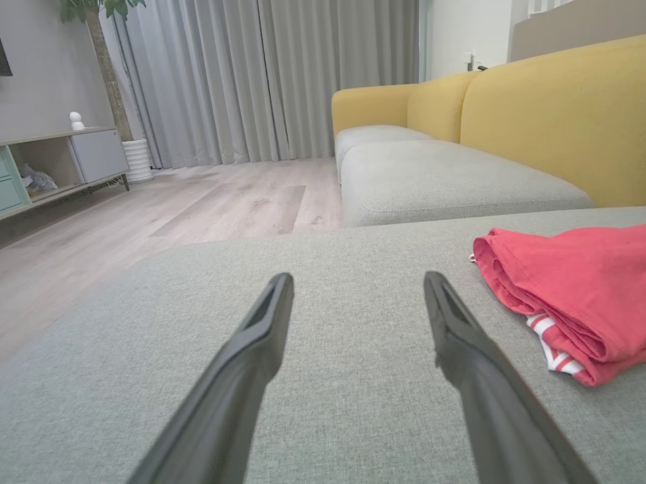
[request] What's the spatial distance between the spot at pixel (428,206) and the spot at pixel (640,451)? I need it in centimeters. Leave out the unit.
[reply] 56.8
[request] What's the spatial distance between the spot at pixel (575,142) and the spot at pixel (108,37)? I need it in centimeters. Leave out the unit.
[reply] 401.9
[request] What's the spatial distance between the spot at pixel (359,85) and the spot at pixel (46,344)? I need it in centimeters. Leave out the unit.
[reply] 362.0
